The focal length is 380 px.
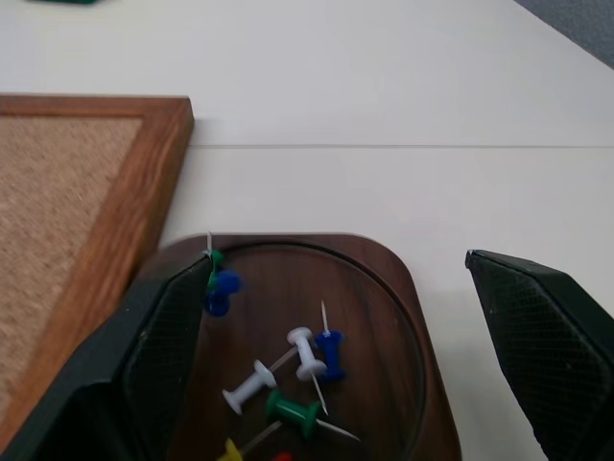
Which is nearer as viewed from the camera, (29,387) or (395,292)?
(29,387)

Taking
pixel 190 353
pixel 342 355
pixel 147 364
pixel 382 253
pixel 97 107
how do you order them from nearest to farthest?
pixel 147 364 < pixel 190 353 < pixel 342 355 < pixel 382 253 < pixel 97 107

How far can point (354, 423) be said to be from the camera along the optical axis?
9.9 cm

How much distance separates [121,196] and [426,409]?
0.422ft

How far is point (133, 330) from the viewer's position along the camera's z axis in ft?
0.203

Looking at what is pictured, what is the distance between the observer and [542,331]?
71mm

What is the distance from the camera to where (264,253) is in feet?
0.438

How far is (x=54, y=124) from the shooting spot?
7.03 inches

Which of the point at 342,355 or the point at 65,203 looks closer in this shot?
the point at 342,355

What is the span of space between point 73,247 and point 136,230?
0.021m

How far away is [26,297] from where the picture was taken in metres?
0.115

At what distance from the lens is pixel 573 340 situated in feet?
0.206

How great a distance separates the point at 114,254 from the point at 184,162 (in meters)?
0.066

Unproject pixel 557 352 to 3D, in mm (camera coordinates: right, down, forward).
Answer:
(46, 22, 67)

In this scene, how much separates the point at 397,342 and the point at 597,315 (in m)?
0.055

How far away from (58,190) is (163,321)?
0.367 ft

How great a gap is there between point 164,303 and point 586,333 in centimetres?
7.3

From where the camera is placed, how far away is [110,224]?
0.447ft

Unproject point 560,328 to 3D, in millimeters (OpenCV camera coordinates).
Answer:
(46, 17, 66)

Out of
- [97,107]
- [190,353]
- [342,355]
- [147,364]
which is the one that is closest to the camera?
[147,364]

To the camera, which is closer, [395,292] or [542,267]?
[542,267]

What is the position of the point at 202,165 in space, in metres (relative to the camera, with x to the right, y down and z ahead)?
(-0.045, -0.031, 0.177)

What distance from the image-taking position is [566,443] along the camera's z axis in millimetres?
65
